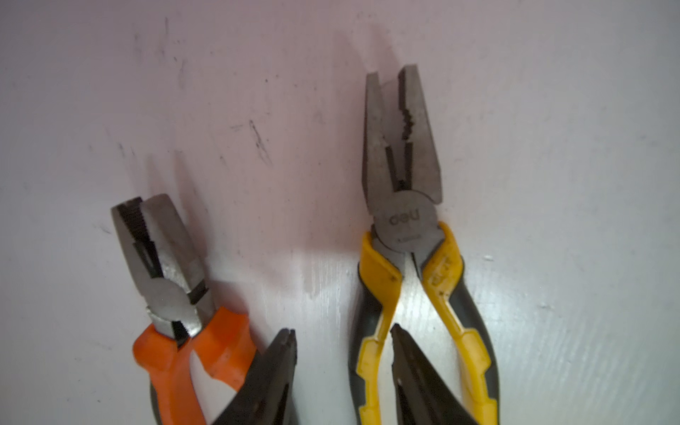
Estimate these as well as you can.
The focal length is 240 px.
Q: For alignment with the yellow-and-black-handled steel combination pliers near (407,232), what lateral step should the arm take? Tell me briefly.
A: Probably 2.2 cm right.
Q: Can you tell how far the yellow-and-black-handled steel combination pliers near (407,232) is from the camera? Tell me briefly.
A: About 7.9 cm from the camera.
Q: In the tool frame, what's the up-or-down component of the offset to the yellow-and-black-handled steel combination pliers near (407,232) from the tool axis? Tell me briefly.
A: Looks like 4.6 cm up.
